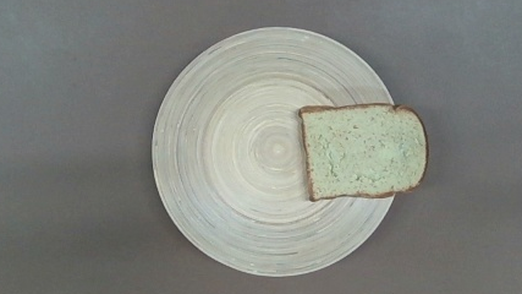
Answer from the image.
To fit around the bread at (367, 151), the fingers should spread 14.0 centimetres.
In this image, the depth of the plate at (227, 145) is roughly 59.5 centimetres.
